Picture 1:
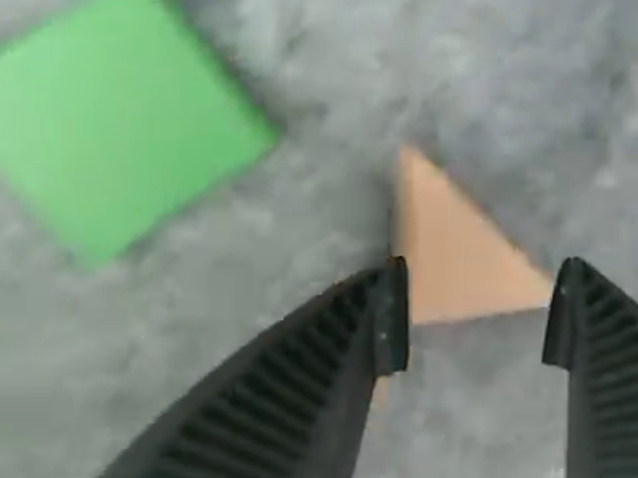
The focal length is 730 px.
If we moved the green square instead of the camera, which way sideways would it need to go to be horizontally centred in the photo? right
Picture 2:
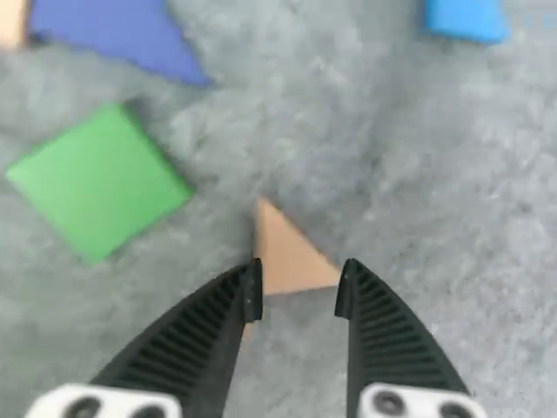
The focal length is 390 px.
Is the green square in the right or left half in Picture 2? left
